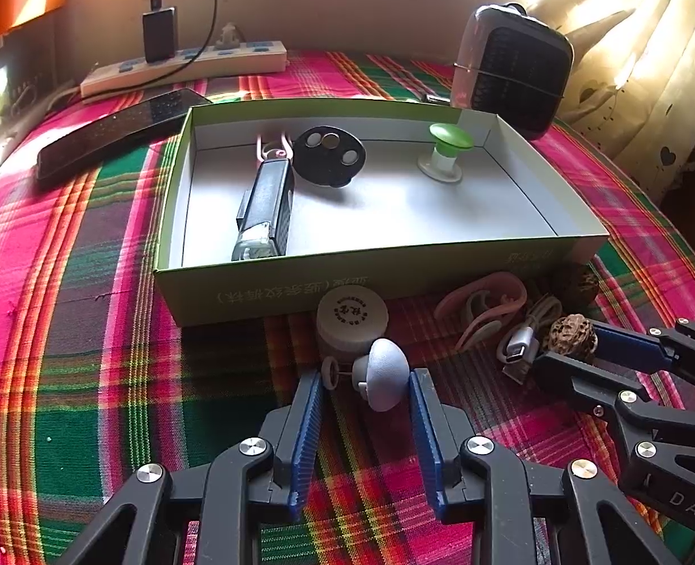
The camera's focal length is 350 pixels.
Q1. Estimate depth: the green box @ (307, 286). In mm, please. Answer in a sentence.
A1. The photo places the green box @ (307, 286) at a depth of 131 mm.

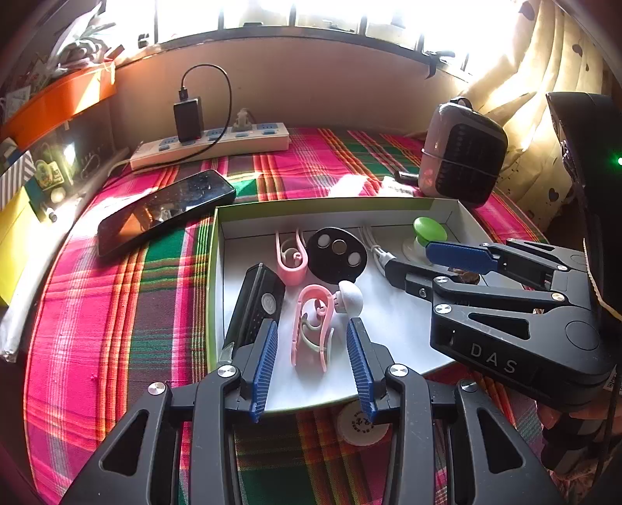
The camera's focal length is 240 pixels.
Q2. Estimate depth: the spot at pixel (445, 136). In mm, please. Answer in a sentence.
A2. The photo places the spot at pixel (445, 136) at a depth of 210 mm.

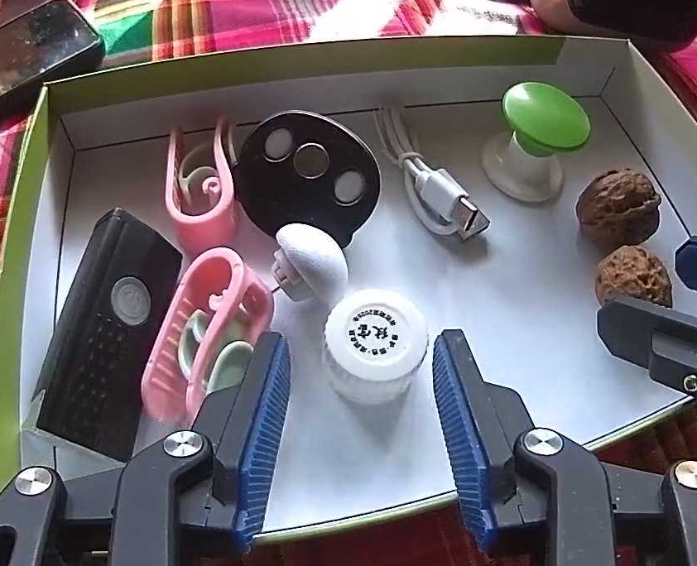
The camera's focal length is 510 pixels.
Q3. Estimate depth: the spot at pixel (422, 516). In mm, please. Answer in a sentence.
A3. The photo places the spot at pixel (422, 516) at a depth of 124 mm.

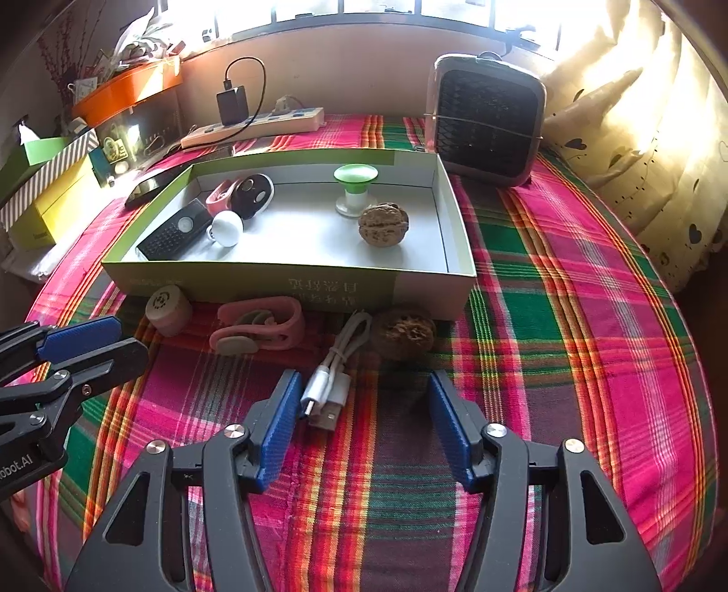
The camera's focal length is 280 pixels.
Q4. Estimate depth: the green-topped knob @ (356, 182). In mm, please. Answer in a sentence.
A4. The photo places the green-topped knob @ (356, 182) at a depth of 179 mm.

